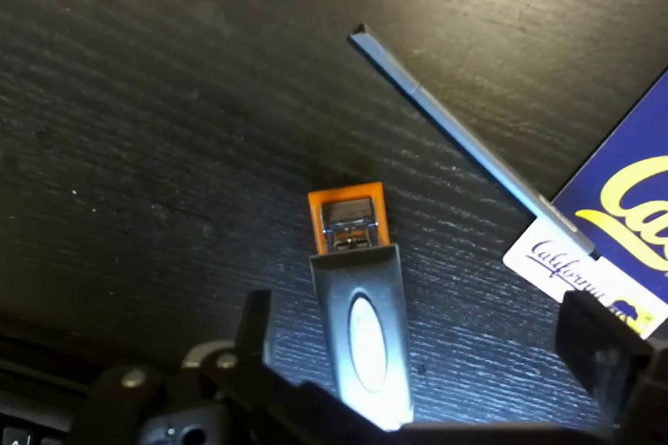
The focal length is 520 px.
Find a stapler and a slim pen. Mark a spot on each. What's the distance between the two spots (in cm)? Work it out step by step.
Stapler: at (361, 322), depth ≈ 18.7 cm
Slim pen: at (468, 139), depth ≈ 23.7 cm
Gap across the image ≈ 9.3 cm
Depth gap = 23.7 - 18.7 = 5.0 cm
Total distance = √(gap across the image² + depth gap²) = √(9.3² + 5.0²) = 10.6 cm
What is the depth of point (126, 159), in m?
0.250
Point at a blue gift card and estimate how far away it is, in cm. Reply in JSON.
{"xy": [654, 193], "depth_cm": 25.0}
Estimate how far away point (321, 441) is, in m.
0.084
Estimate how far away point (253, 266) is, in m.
0.269
